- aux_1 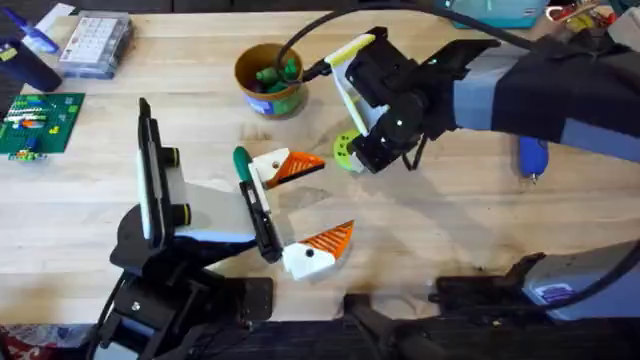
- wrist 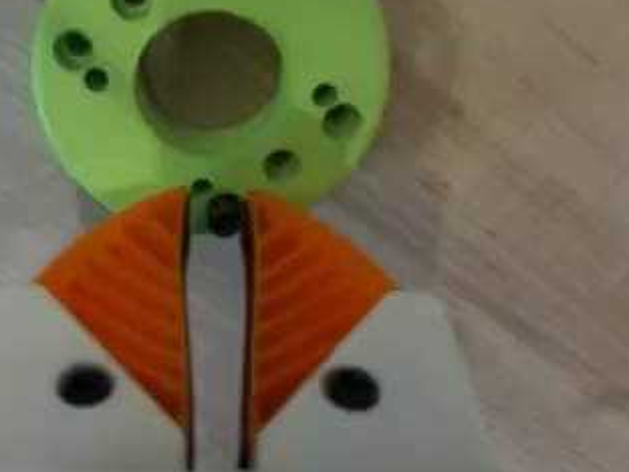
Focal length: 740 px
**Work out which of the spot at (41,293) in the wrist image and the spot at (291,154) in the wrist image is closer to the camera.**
The spot at (41,293) in the wrist image.

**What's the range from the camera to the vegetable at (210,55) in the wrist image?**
0.198m.

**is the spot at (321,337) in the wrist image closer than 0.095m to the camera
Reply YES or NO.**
NO.

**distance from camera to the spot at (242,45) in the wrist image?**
0.198m.

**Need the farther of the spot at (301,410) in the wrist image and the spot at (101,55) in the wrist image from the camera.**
The spot at (101,55) in the wrist image.

